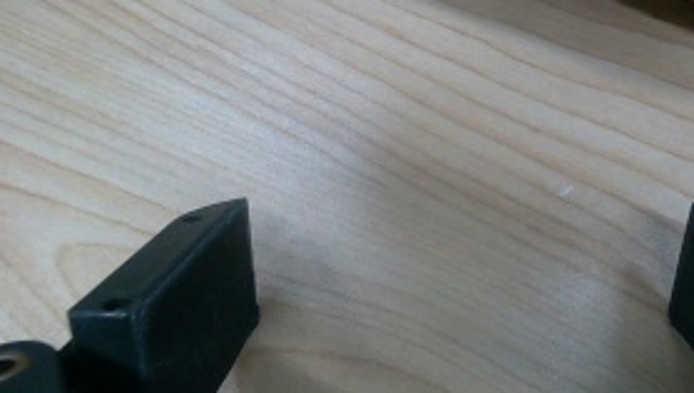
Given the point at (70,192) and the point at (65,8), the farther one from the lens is the point at (65,8).
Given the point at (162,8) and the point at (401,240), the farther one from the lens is the point at (162,8).
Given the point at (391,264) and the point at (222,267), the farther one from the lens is the point at (391,264).
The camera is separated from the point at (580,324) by 9.9 centimeters.
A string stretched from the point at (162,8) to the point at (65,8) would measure 2.6 centimeters.
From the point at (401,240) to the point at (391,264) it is 0.6 centimeters.
